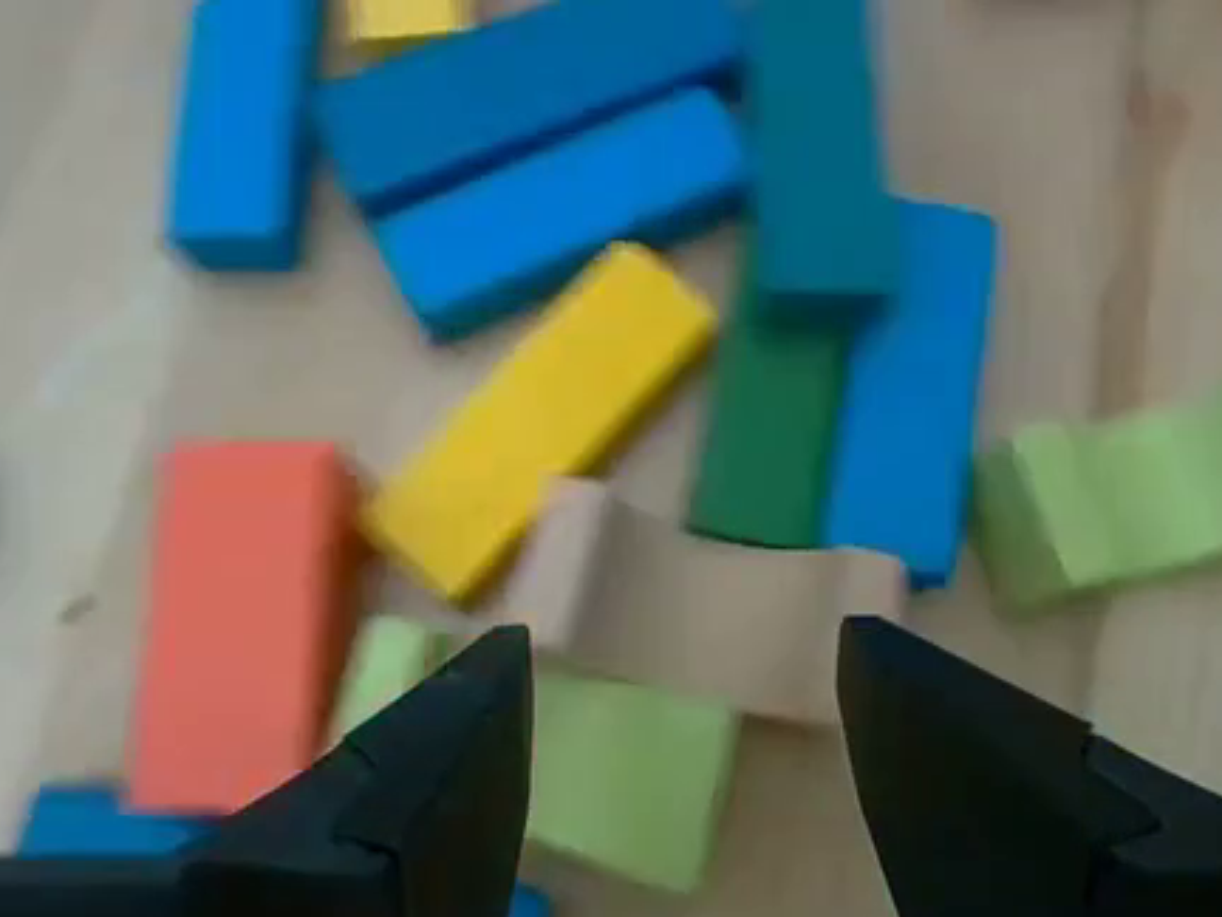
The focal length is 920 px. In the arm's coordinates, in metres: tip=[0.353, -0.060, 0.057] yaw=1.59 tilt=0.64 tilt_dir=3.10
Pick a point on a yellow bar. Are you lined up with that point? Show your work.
Yellow bar: pixel (623, 335)
Spot straight below the gripper: (641, 710)
Gap right in the image ≈ -0.002 m
Gap up in the image ≈ 0.070 m
Image right, in the arm's axes = (cos(yaw), sin(yaw)) = (cos(1.59), sin(1.59)) = (-0.019, 1.000)
Image up, in the arm's axes = (-sin(yaw), cos(yaw)) = (-1.000, -0.019)
Move = gap right · image right + gap up · image up = -0.002 · (-0.019, 1.000) + 0.070 · (-1.000, -0.019) = (-0.070, -0.003) m
New position = tip + move = (0.353, -0.060) + (-0.070, -0.003) = (0.283, -0.063) m
Length of the move = √((-0.070)² + (-0.003)²) = 0.070 m
Lined up (within 0.02 m)? 0.070 ≥ 0.02, so no
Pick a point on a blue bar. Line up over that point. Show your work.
Blue bar: pixel (917, 352)
Spot straight below the gripper: (641, 710)
Gap right in the image ≈ 0.054 m
Gap up in the image ≈ 0.066 m
Image right, in the arm's axes = (cos(yaw), sin(yaw)) = (cos(1.59), sin(1.59)) = (-0.019, 1.000)
Image up, in the arm's axes = (-sin(yaw), cos(yaw)) = (-1.000, -0.019)
Move = gap right · image right + gap up · image up = 0.054 · (-0.019, 1.000) + 0.066 · (-1.000, -0.019) = (-0.067, 0.053) m
New position = tip + move = (0.353, -0.060) + (-0.067, 0.053) = (0.286, -0.007) m
Length of the move = √((-0.067)² + 0.053²) = 0.085 m
Lined up before the move (within 0.02 m)? 0.085 ≥ 0.02, so no
